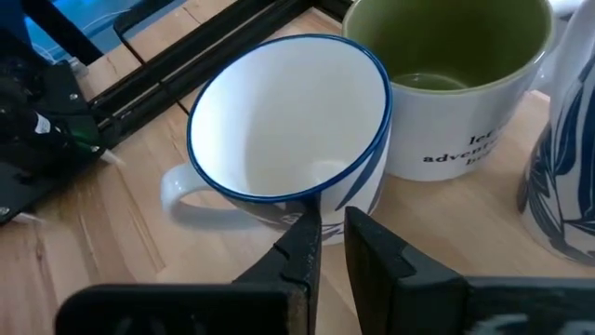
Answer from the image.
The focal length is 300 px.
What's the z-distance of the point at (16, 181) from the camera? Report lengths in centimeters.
around 32.2 cm
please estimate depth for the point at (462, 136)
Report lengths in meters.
around 0.150 m
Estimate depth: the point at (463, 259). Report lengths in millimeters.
around 176 mm
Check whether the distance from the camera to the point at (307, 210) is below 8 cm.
no
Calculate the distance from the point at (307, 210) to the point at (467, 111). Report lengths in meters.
around 0.088 m
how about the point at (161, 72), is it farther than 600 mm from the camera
no
